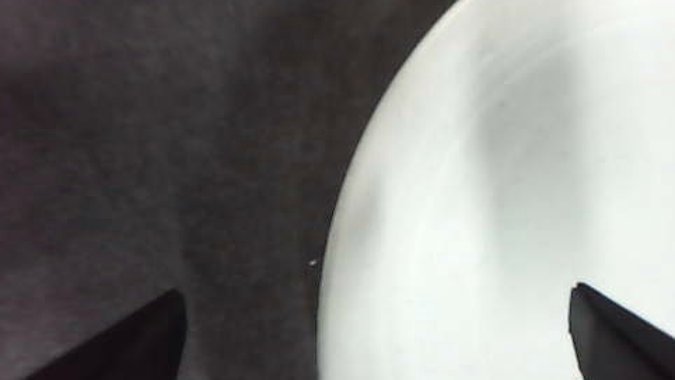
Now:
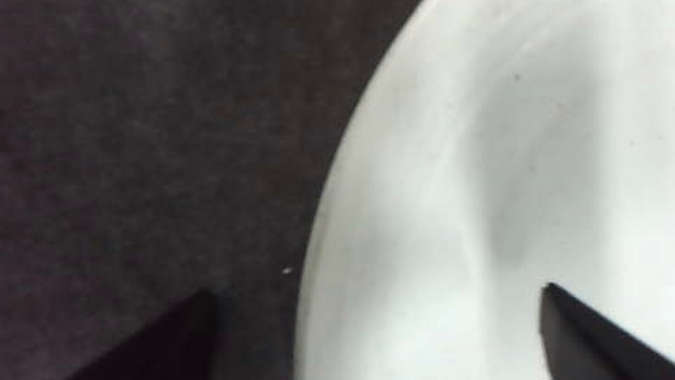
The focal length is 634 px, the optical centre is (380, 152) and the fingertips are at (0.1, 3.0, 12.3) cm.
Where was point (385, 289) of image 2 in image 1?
[394, 275]
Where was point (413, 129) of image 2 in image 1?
[414, 145]
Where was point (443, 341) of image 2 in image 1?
[445, 324]
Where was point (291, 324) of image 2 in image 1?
[315, 308]
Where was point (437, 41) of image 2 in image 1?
[432, 75]
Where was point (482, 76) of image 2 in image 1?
[473, 103]
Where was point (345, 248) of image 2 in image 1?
[358, 243]
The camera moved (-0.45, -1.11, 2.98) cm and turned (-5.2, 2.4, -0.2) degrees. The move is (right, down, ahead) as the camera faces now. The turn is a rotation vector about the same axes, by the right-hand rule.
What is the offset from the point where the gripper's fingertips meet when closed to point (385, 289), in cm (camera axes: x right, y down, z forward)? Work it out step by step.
In image 1: (394, 275)
Lens distortion: small
Corrected for the turn = (394, 275) rotated by (5.2, -2.4, 0.2) degrees = (367, 216)
Parallax in y = 216 - 289 = -73 px
Pixels from centre = 216 - 152 = 64 px
Depth = (focal length * move down - pixels from centre * move ahead) / parallax = (634 * (-1.11) - 64 * 2.98) / (-73) = (-703.74 - 190.72) / (-73) = -894.46 / (-73) = 12.3 cm
Right of the camera = (x - centre x) * depth / focal length = (385 - 380) * 12.3 / 634 = 0.1 cm
Down from the camera = (y - centre y) * depth / focal length = (289 - 152) * 12.3 / 634 = 2.7 cm
Offset = (right, down, depth) - fingertips = (0.1, 2.7, 12.3) - (0.1, 3.0, 12.3) = (0.0, -0.3, 0.0) cm
If I closed now, would that point be between the fingertips? yes
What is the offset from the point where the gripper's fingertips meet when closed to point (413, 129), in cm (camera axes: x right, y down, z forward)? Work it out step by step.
In image 1: (414, 145)
Lens distortion: small
Corrected for the turn = (414, 145) rotated by (5.2, -2.4, 0.2) degrees = (388, 87)
Parallax in y = 87 - 129 = -42 px
Pixels from centre = 87 - 152 = -65 px
Depth = (focal length * move down - pixels from centre * move ahead) / parallax = (634 * (-1.11) - (-65) * 2.98) / (-42) = (-703.74 - (-193.7)) / (-42) = -510.04 / (-42) = 12.1 cm
Right of the camera = (x - centre x) * depth / focal length = (413 - 380) * 12.1 / 634 = 0.6 cm
Down from the camera = (y - centre y) * depth / focal length = (129 - 152) * 12.1 / 634 = -0.4 cm
Offset = (right, down, depth) - fingertips = (0.6, -0.4, 12.1) - (0.1, 3.0, 12.3) = (0.5, -3.4, -0.2) cm
If I closed now, would that point be between the fingertips? no
